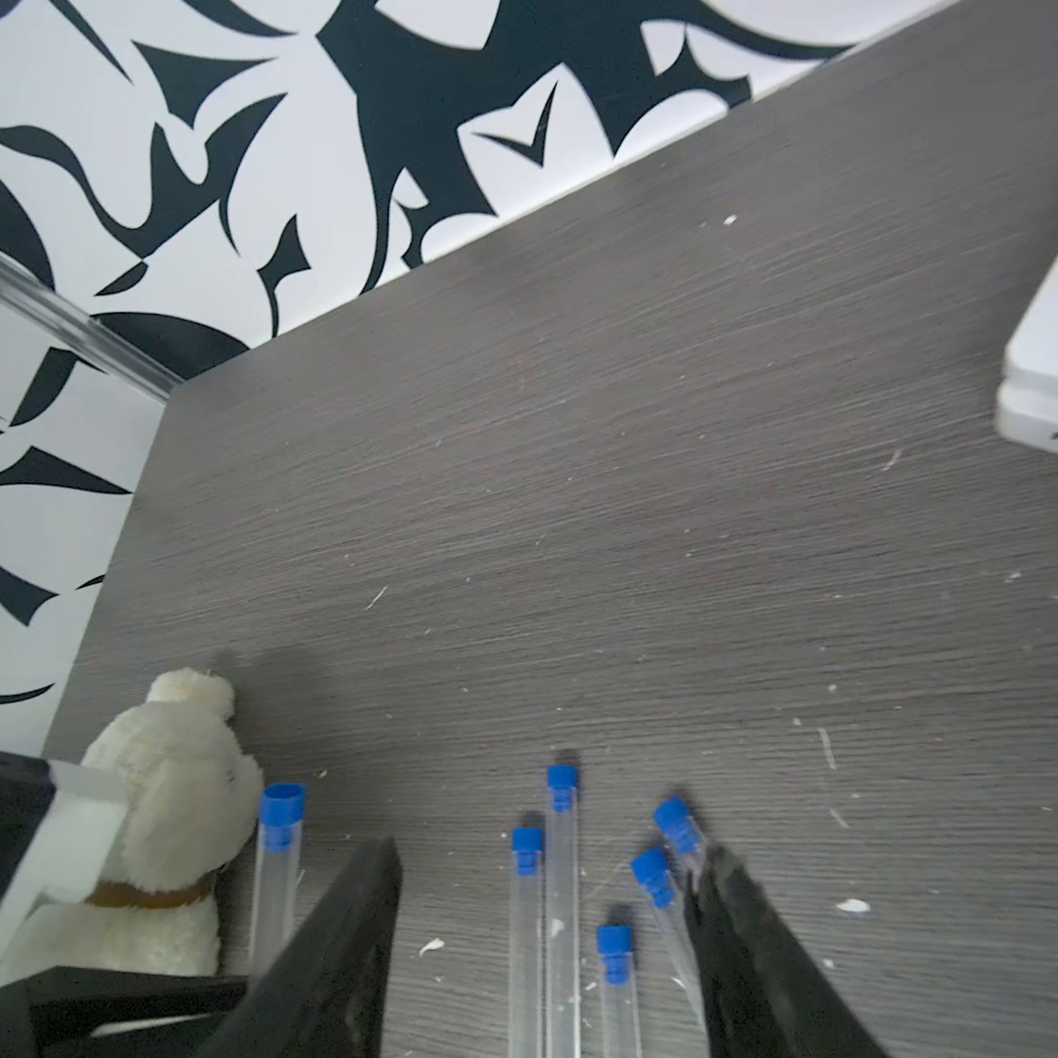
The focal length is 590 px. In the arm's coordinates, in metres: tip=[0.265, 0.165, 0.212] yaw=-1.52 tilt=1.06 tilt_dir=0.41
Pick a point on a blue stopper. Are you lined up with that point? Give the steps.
Blue stopper: pixel (654, 879)
Where the gripper would land if lowered vertically: (819, 876)
Error right in the image ≈ -0.068 m
Error up in the image ≈ -0.002 m
Image right, in the arm's axes = (cos(yaw), sin(yaw)) = (cos(-1.52), sin(-1.52)) = (0.051, -0.999)
Image up, in the arm's axes = (-sin(yaw), cos(yaw)) = (0.999, 0.051)
Move = error right × image right + error up × image up = -0.068 × (0.051, -0.999) + (-0.002) × (0.999, 0.051) = (-0.005, 0.068) m
New position = tip + move = (0.265, 0.165) + (-0.005, 0.068) = (0.260, 0.233) m
Distance to move = √((-0.005)² + 0.068²) = 0.068 m
Lined up (within 0.02 m)? 0.068 ≥ 0.02, so no
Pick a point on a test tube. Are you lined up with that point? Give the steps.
Test tube: pixel (525, 839)
Where the gripper would land if lowered vertically: (819, 876)
Error right in the image ≈ -0.138 m
Error up in the image ≈ 0.015 m
Image right, in the arm's axes = (cos(yaw), sin(yaw)) = (cos(-1.52), sin(-1.52)) = (0.051, -0.999)
Image up, in the arm's axes = (-sin(yaw), cos(yaw)) = (0.999, 0.051)
Move = error right × image right + error up × image up = -0.138 × (0.051, -0.999) + 0.015 × (0.999, 0.051) = (0.008, 0.139) m
New position = tip + move = (0.265, 0.165) + (0.008, 0.139) = (0.273, 0.304) m
Distance to move = √(0.008² + 0.139²) = 0.139 m
Lined up (within 0.02 m)? 0.139 ≥ 0.02, so no
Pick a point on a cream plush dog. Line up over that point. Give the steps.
Cream plush dog: pixel (143, 923)
Where the gripper would land if lowered vertically: (819, 876)
Error right in the image ≈ -0.362 m
Error up in the image ≈ -0.026 m
Image right, in the arm's axes = (cos(yaw), sin(yaw)) = (cos(-1.52), sin(-1.52)) = (0.051, -0.999)
Image up, in the arm's axes = (-sin(yaw), cos(yaw)) = (0.999, 0.051)
Move = error right × image right + error up × image up = -0.362 × (0.051, -0.999) + (-0.026) × (0.999, 0.051) = (-0.044, 0.360) m
New position = tip + move = (0.265, 0.165) + (-0.044, 0.360) = (0.221, 0.525) m
Distance to move = √((-0.044)² + 0.360²) = 0.363 m
Lined up already (within 0.02 m)? 0.363 ≥ 0.02, so no
